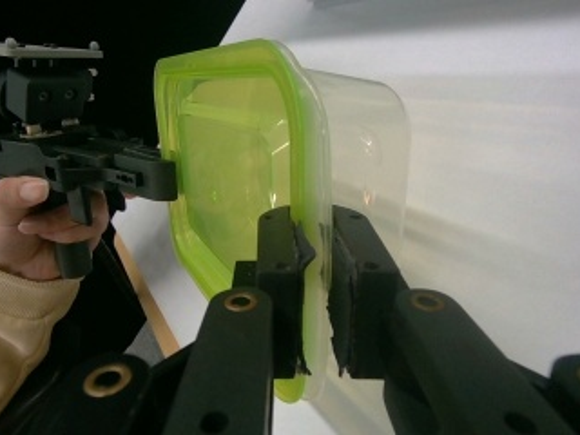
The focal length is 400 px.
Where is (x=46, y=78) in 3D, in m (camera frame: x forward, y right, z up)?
(0.242, -0.154, 0.088)

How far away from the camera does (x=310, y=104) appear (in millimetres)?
93

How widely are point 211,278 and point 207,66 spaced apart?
0.114 meters

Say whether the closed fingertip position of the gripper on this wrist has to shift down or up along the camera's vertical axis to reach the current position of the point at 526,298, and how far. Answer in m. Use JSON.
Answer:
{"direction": "down", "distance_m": 0.023}

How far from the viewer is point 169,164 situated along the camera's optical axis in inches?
8.67

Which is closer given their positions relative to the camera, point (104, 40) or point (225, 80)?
point (225, 80)

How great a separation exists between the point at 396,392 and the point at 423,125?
16.9 centimetres

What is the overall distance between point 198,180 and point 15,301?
0.208 meters

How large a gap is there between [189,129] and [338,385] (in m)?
0.149

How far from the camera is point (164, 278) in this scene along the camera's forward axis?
0.338 metres

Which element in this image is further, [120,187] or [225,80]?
[120,187]

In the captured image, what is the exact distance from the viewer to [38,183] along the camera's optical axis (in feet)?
0.767

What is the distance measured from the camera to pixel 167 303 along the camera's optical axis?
0.318 meters

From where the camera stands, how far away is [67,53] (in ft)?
0.818

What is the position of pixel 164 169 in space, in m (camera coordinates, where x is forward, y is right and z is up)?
(0.219, -0.071, 0.027)

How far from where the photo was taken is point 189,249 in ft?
0.786

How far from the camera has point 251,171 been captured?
18.4cm

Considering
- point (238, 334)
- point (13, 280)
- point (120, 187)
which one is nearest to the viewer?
point (238, 334)

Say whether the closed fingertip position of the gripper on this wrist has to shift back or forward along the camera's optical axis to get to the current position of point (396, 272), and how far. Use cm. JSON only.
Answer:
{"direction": "back", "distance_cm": 3.8}

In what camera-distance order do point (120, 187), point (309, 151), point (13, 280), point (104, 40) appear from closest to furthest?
point (309, 151)
point (120, 187)
point (13, 280)
point (104, 40)

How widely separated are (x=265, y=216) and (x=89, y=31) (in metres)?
1.109

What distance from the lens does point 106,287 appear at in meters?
1.324

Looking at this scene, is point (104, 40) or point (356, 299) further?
point (104, 40)

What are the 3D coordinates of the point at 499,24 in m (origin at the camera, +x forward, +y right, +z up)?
(0.202, 0.106, 0.098)

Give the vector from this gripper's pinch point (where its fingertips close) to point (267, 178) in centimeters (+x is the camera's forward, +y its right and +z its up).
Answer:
(6.6, -1.5, 2.4)

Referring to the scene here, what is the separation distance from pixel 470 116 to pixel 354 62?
0.110 meters

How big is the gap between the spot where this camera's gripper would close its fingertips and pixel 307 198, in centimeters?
2.0
